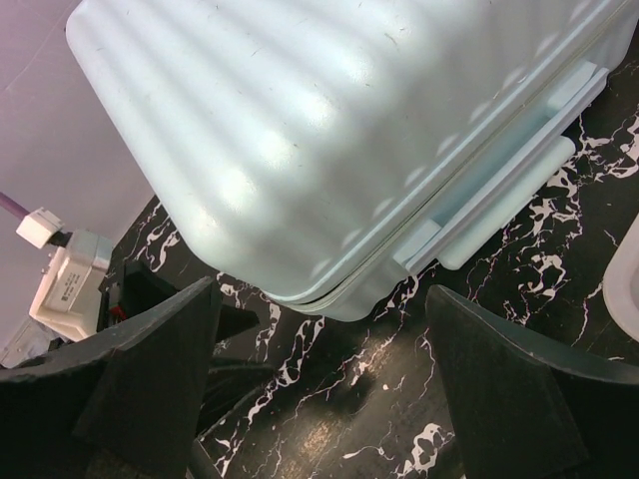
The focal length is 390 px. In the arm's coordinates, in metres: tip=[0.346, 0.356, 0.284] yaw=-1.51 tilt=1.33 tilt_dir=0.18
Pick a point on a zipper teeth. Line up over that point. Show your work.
Zipper teeth: pixel (326, 299)
Spot straight below the gripper: (440, 370)
Error right in the image ≈ -0.057 m
Error up in the image ≈ 0.041 m
Image right, in the arm's axes = (cos(yaw), sin(yaw)) = (cos(-1.51), sin(-1.51)) = (0.061, -0.998)
Image up, in the arm's axes = (-sin(yaw), cos(yaw)) = (0.998, 0.061)
Move = error right * image right + error up * image up = -0.057 * (0.061, -0.998) + 0.041 * (0.998, 0.061) = (0.037, 0.059) m
Goal = tip + move = (0.346, 0.356) + (0.037, 0.059) = (0.383, 0.415) m
Length of the move = sqrt(0.037^2 + 0.059^2) = 0.070 m
Already lined up (within 0.02 m)? 0.070 >= 0.02, so no
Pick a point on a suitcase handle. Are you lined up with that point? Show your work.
Suitcase handle: pixel (446, 244)
Spot straight below the gripper: (440, 370)
Error right in the image ≈ 0.030 m
Error up in the image ≈ 0.092 m
Image right, in the arm's axes = (cos(yaw), sin(yaw)) = (cos(-1.51), sin(-1.51)) = (0.061, -0.998)
Image up, in the arm's axes = (-sin(yaw), cos(yaw)) = (0.998, 0.061)
Move = error right * image right + error up * image up = 0.030 * (0.061, -0.998) + 0.092 * (0.998, 0.061) = (0.094, -0.024) m
Goal = tip + move = (0.346, 0.356) + (0.094, -0.024) = (0.440, 0.332) m
Length of the move = sqrt(0.094^2 + (-0.024)^2) = 0.097 m
Lined up (within 0.02 m)? 0.097 >= 0.02, so no
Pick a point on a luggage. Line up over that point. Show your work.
Luggage: pixel (326, 147)
Spot straight below the gripper: (440, 370)
Error right in the image ≈ -0.007 m
Error up in the image ≈ 0.089 m
Image right, in the arm's axes = (cos(yaw), sin(yaw)) = (cos(-1.51), sin(-1.51)) = (0.061, -0.998)
Image up, in the arm's axes = (-sin(yaw), cos(yaw)) = (0.998, 0.061)
Move = error right * image right + error up * image up = -0.007 * (0.061, -0.998) + 0.089 * (0.998, 0.061) = (0.088, 0.012) m
Goal = tip + move = (0.346, 0.356) + (0.088, 0.012) = (0.434, 0.368) m
Length of the move = sqrt(0.088^2 + 0.012^2) = 0.089 m
Already lined up (within 0.02 m)? 0.089 >= 0.02, so no
